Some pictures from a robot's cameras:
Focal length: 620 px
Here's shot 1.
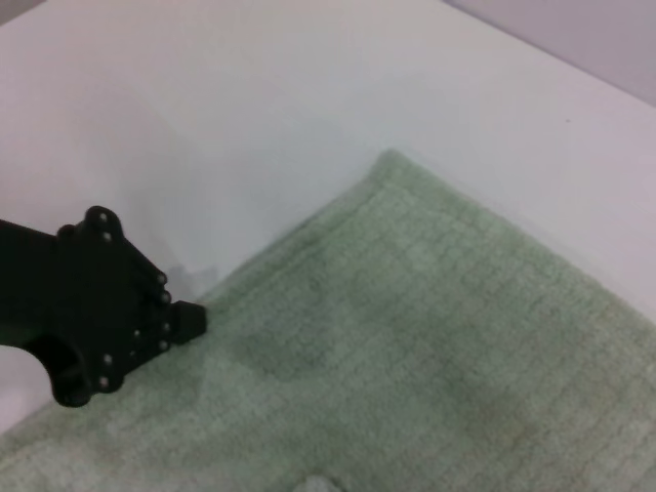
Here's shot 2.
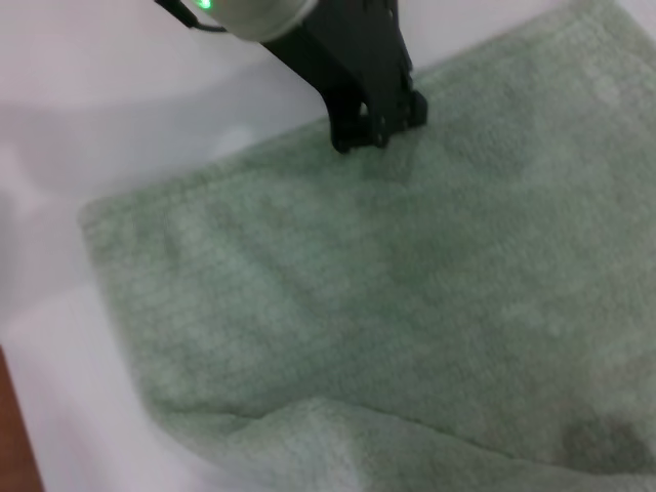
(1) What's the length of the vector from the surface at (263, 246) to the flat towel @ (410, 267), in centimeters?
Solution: 8.3
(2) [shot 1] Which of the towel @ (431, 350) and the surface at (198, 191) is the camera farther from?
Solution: surface at (198, 191)
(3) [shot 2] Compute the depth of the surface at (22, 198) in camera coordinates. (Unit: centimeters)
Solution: 36.8
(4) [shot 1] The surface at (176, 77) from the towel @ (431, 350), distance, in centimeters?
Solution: 28.5
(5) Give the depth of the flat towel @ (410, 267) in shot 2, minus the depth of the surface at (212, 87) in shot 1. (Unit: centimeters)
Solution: -10.4
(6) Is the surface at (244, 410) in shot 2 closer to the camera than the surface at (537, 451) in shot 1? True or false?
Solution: False
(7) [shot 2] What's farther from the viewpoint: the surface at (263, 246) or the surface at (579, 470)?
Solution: surface at (263, 246)
